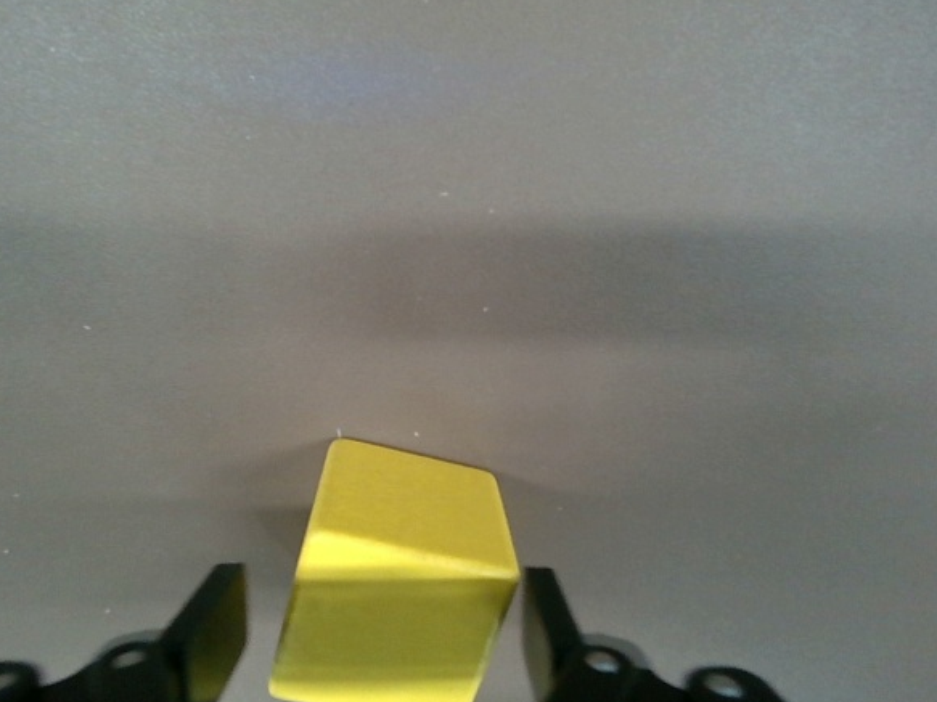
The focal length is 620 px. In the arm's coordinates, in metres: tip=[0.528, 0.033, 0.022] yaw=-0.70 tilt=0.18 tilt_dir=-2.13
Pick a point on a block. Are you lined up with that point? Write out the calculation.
Block: at (405, 579)
Going straight down, the gripper lands at: (388, 595)
Error right in the picture ≈ 0.006 m
Error up in the picture ≈ 0.017 m
Picture right, in the arm's axes = (cos(yaw), sin(yaw)) = (cos(-0.70), sin(-0.70)) = (0.765, -0.644)
Picture up, in the arm's axes = (-sin(yaw), cos(yaw)) = (0.644, 0.765)
Move = error right × picture right + error up × picture up = 0.006 × (0.765, -0.644) + 0.017 × (0.644, 0.765) = (0.016, 0.009) m
Goal = tip + move = (0.528, 0.033) + (0.016, 0.009) = (0.544, 0.042) m
Length of the move = √(0.016² + 0.009²) = 0.018 m
Lined up (within 0.02 m)? 0.018 < 0.02, so yes
